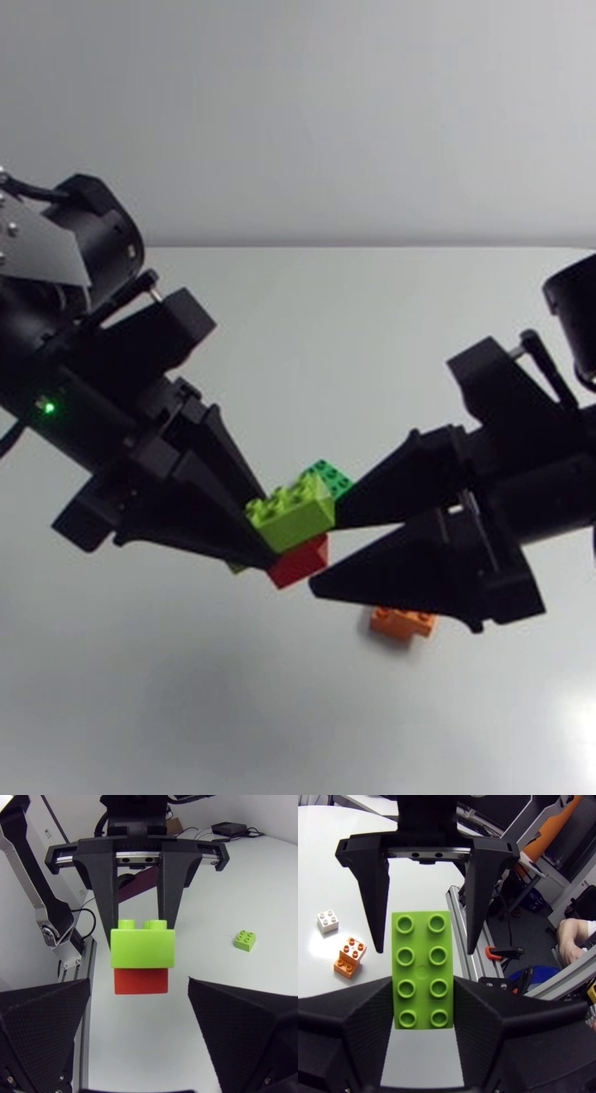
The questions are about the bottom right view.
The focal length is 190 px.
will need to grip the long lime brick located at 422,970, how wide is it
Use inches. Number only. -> 1.2
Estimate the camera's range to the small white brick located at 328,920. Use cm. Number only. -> 30.0
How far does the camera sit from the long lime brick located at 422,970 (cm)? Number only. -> 9.5
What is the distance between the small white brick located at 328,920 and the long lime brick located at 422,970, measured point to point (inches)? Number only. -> 10.4
